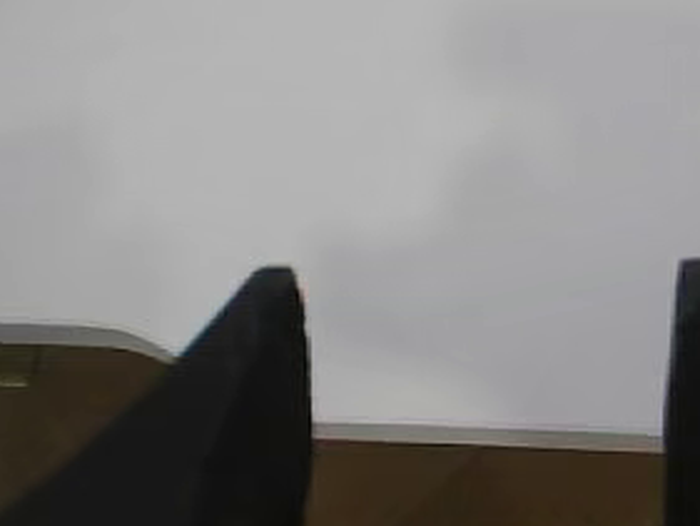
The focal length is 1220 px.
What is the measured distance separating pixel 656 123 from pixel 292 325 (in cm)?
29.6

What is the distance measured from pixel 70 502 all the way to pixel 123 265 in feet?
1.003

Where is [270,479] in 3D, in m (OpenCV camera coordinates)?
(-0.006, 0.017, 0.105)

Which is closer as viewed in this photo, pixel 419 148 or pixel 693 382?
pixel 693 382

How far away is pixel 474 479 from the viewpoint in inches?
48.81

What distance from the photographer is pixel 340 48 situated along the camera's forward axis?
0.407 metres

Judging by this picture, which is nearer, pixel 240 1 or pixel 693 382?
pixel 693 382

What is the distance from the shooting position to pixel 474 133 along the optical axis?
38.9 centimetres

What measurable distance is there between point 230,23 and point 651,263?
0.163 meters

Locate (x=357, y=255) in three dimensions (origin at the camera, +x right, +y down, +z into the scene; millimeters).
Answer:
(2, -2, 377)

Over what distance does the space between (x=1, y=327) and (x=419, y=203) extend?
12.8cm

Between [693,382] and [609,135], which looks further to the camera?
[609,135]

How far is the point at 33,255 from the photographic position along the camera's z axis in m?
0.389

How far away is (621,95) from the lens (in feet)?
1.273

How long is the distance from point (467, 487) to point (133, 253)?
2.953ft

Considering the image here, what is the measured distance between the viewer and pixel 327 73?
0.404 meters

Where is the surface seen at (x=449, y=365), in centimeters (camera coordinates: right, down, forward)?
(2.9, 2.9, 36.0)

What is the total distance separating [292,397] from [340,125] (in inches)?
11.36

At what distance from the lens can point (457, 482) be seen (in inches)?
48.84

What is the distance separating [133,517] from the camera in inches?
3.19

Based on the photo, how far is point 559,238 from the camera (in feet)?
1.218
